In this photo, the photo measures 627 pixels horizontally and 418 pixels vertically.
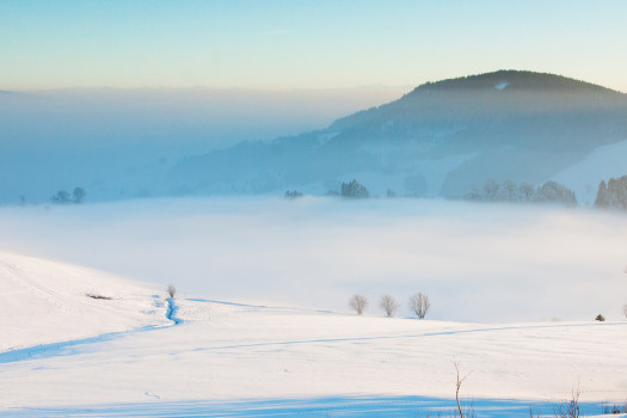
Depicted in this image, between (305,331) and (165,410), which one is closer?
(165,410)

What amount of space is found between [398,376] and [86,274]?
6727cm

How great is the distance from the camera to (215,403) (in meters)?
14.6

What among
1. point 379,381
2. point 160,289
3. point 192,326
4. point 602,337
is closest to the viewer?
point 379,381

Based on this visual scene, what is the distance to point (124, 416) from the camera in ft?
42.3

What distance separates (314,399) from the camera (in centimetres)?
1485

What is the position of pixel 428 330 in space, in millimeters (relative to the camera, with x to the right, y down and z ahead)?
(6856, 7169, 34274)

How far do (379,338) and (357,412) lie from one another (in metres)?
17.2

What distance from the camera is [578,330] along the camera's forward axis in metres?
32.1

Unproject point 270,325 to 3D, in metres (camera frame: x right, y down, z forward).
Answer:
(-2.53, 7.13, 36.38)

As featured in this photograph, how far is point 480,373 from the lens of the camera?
20.2 metres

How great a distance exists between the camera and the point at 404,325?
37.8 meters

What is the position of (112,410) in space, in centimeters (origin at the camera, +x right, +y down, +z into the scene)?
(-446, 452, 1368)

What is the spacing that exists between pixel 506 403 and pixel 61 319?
39.3 metres

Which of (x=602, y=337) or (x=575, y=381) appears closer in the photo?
(x=575, y=381)

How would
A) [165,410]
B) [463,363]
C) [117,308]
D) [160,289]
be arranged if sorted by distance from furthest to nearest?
[160,289] > [117,308] > [463,363] > [165,410]

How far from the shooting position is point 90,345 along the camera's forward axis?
29.6 m

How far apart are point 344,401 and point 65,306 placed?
43233 millimetres

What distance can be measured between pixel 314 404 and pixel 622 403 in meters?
7.67

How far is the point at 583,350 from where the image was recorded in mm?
24802

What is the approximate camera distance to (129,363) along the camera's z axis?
70.3 feet

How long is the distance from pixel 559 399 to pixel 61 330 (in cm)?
3576

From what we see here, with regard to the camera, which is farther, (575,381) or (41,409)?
(575,381)
